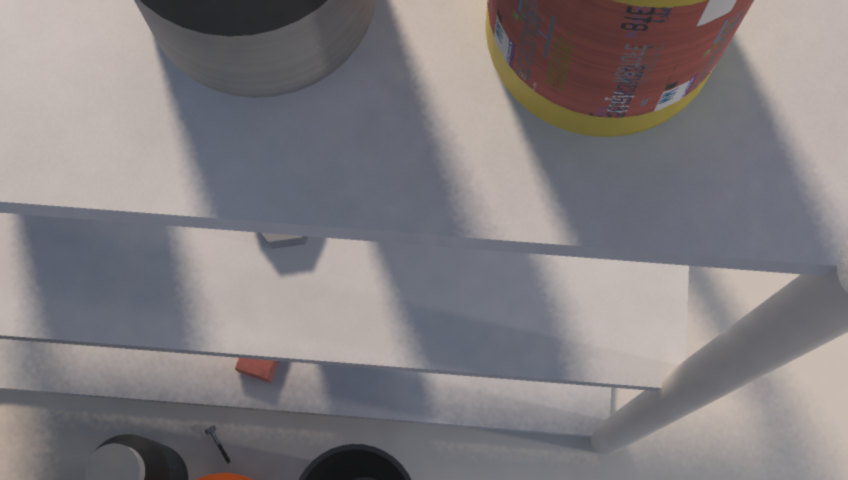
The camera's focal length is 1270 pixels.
Prompt: How far off is pixel (643, 231) from whoever took this picture? No need to be exact. Don't use digits.
Response: thirty-one centimetres

Prompt: How far apart are pixel (106, 384) and pixel (277, 100) in real space, point to point? No need to be exact. Don't use digits.
Response: fifty-two centimetres

Prompt: Relative to the camera, is pixel (757, 285) nearer than pixel (560, 83)? Write 1 for yes and 0 for no.
Response: 0

Prompt: I wonder if pixel (133, 430) is further away from the camera than pixel (277, 100). Write 1 for yes and 0 for no.
Response: 1

Prompt: In this picture, how far from the camera is pixel (84, 381)? No need to be exact. Don't use digits.
Response: eighty centimetres

